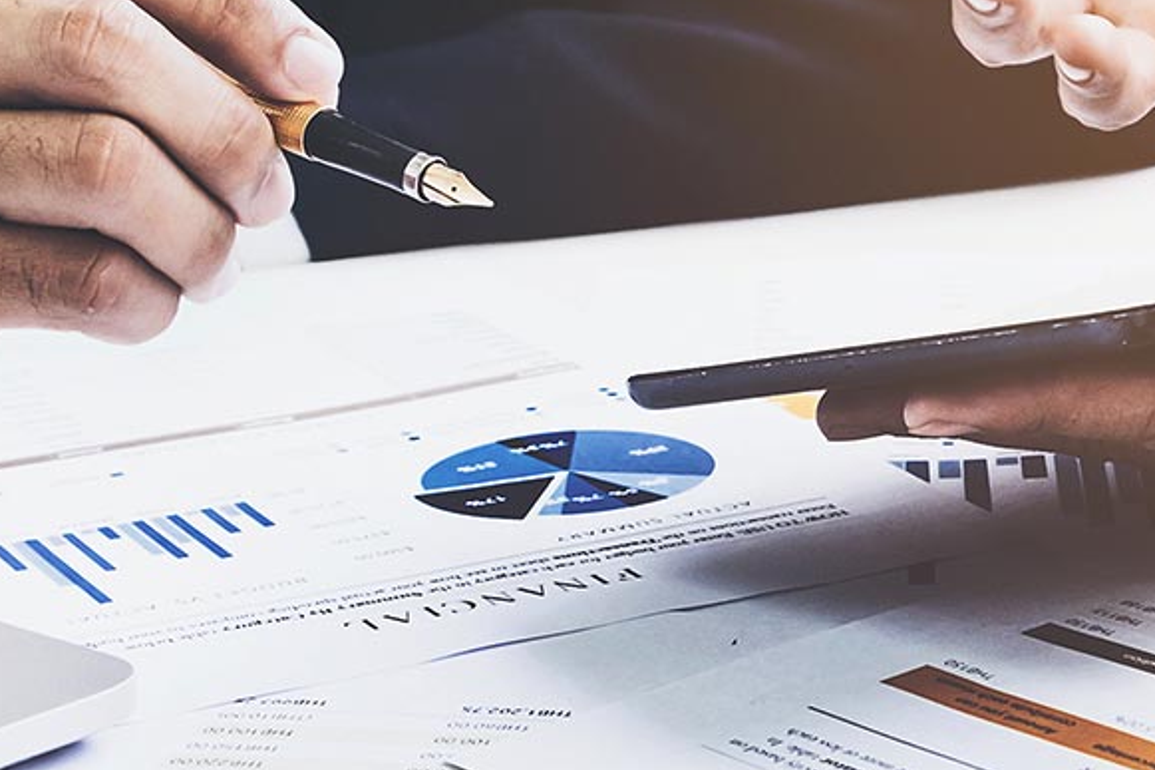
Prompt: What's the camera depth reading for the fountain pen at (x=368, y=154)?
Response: I'd estimate 25.0 inches.

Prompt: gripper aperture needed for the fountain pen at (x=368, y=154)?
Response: Looks like 0.4 inches.

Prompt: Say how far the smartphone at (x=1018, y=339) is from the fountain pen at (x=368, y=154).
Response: ~6.0 inches

